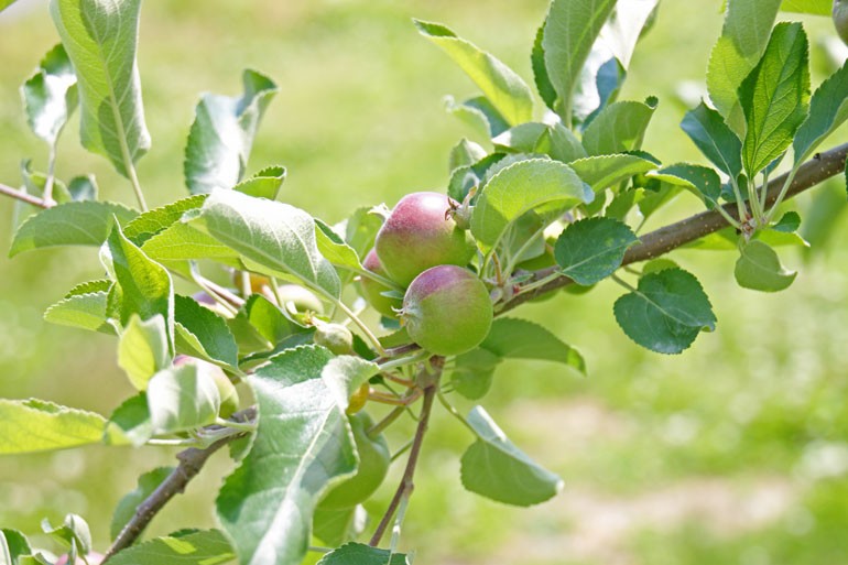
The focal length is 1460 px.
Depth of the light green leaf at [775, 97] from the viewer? 47.2 cm
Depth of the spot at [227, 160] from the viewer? 57.6 cm
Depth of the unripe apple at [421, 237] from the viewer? 47.0 cm
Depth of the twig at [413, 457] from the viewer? 49.0 cm
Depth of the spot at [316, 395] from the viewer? 39.9 cm
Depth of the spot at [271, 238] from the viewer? 43.4 cm
